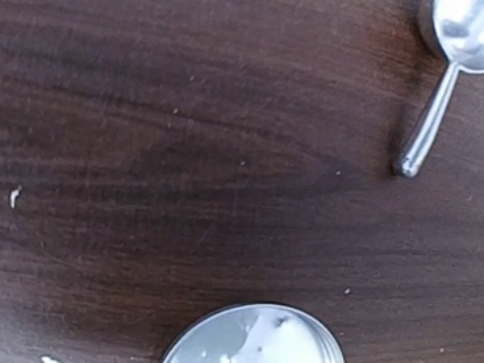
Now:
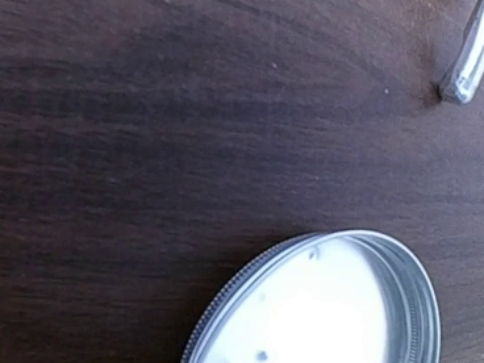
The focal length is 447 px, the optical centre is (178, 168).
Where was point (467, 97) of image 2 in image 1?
[412, 173]
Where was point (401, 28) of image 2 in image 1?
[360, 120]
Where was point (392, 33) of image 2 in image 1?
[349, 126]
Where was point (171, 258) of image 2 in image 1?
[165, 284]
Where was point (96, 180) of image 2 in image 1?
[122, 237]
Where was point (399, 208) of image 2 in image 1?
[343, 259]
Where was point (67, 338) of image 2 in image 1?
[100, 325]
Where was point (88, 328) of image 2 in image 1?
[113, 320]
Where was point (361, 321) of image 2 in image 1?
[300, 337]
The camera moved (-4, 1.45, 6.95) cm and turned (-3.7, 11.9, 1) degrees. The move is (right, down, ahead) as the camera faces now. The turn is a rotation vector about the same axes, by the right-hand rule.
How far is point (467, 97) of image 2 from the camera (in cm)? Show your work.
Same point in image 1: (412, 173)
Lens distortion: too large to triangulate
Depth ~ 14.3 cm
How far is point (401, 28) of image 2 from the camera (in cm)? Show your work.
Same point in image 1: (360, 120)
Lens distortion: too large to triangulate
Depth ~ 14.8 cm
